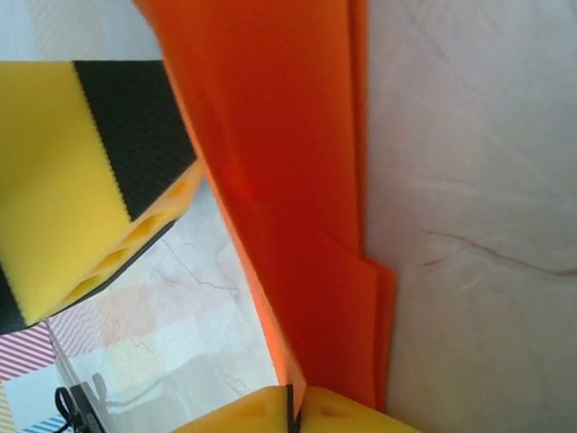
1. to reach the creased bright orange paper sheet at pixel 263,39 the gripper should move how much each direction in its frame
0.5cm to the left, 6.9cm up, 1.2cm forward
